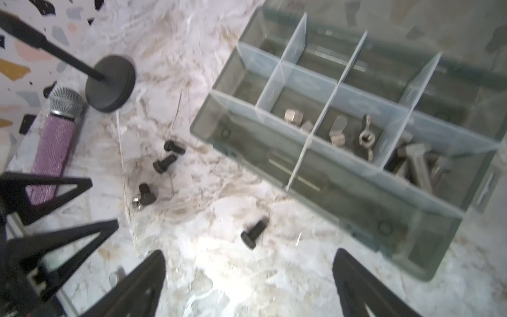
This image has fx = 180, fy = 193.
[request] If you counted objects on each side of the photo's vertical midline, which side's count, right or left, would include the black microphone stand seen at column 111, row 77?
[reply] left
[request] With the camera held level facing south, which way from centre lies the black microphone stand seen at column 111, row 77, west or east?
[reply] east
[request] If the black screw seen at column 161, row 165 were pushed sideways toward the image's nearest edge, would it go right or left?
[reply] left
